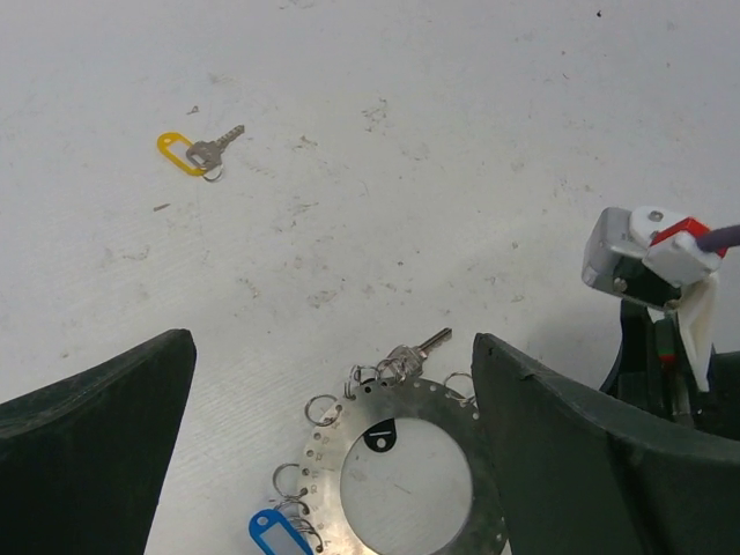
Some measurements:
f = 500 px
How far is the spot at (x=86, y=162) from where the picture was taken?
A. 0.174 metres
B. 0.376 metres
B.
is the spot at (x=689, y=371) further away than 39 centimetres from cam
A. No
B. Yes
A.
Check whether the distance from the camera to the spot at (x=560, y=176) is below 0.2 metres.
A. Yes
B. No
B.
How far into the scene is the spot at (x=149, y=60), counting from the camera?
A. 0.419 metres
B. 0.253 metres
A.
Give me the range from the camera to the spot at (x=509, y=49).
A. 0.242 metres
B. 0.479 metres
B.
